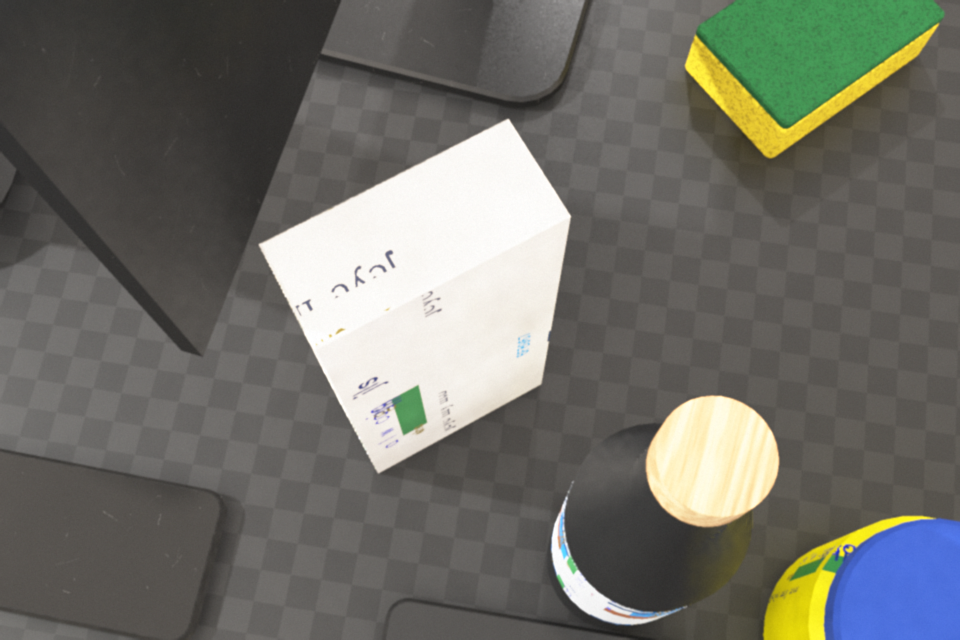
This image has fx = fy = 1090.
how far behind the box @ <430, 291>, depth-wise, is the spot at pixel <468, 359>? No need to be exact.

by 3 inches

Ranking the sponge @ <803, 59> and the bottle @ <661, 513> by distance from the camera, which comes out farther?

The sponge is deeper.

What is the distance between the camera and the spot at pixel <413, 56>? No need to be exact.

Somewhere near 22 inches.

